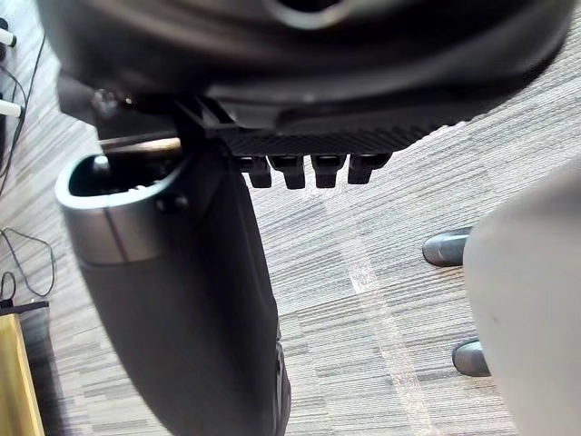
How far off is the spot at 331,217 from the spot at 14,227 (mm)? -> Roughly 1462 mm.
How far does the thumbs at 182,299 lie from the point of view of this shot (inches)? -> Roughly 1.9 in.
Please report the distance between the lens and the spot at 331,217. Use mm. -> Roughly 622 mm.
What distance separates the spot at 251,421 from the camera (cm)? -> Roughly 6.6 cm.
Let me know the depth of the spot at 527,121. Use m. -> Roughly 0.476 m.
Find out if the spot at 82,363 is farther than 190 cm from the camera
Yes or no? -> No.
